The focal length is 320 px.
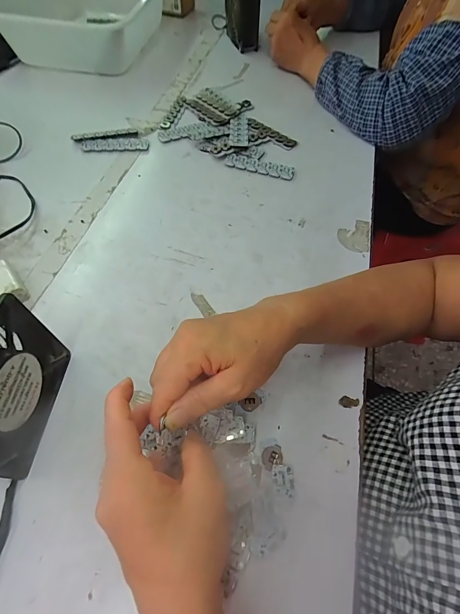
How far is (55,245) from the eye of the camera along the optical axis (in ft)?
1.376

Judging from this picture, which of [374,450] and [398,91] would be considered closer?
[374,450]

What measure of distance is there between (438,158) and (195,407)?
0.678 metres

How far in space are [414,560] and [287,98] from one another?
72.1 cm

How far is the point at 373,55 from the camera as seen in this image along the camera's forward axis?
838 mm

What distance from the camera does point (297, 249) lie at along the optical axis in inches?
16.52

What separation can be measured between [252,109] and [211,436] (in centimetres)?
57.6

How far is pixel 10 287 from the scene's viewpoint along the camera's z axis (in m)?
0.357

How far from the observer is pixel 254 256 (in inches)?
16.10

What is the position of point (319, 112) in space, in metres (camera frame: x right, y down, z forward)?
(0.167, -0.361, 0.596)

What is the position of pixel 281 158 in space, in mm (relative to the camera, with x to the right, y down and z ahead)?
(83, -235, 510)

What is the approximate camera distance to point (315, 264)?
0.412 m

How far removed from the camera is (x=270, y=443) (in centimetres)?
29.3

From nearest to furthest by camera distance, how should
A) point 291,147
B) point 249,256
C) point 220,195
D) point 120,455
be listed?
point 120,455
point 249,256
point 220,195
point 291,147

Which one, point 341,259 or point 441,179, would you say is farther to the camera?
point 441,179

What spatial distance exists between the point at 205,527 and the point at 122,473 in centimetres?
5.6

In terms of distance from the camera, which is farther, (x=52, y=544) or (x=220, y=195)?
(x=220, y=195)

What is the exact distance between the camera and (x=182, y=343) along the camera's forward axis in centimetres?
22.7

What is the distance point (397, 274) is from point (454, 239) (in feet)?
2.071

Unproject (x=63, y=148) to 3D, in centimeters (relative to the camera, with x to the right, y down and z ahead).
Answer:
(-26.8, -25.5, 51.7)

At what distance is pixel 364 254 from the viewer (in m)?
0.416

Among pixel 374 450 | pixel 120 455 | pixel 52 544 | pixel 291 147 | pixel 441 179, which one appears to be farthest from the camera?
pixel 441 179

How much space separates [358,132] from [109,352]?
52.5 cm
